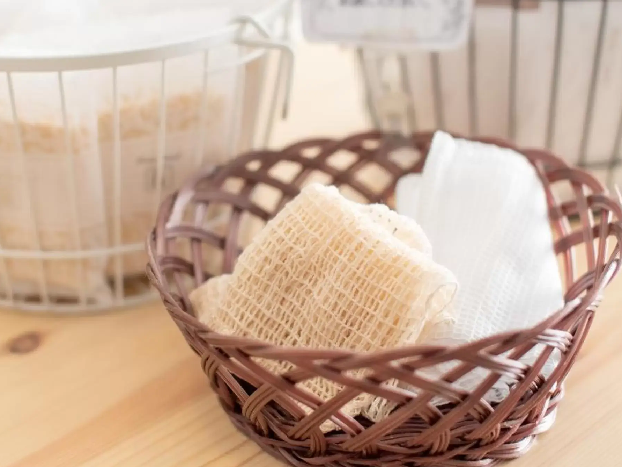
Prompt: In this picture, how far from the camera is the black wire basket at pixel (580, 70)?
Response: 816 mm

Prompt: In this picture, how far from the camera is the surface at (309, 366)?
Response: 624 mm

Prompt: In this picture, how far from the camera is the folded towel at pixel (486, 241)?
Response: 728 mm

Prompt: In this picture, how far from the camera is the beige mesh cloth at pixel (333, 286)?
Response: 673 mm

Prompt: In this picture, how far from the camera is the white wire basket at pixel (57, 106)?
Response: 750 mm

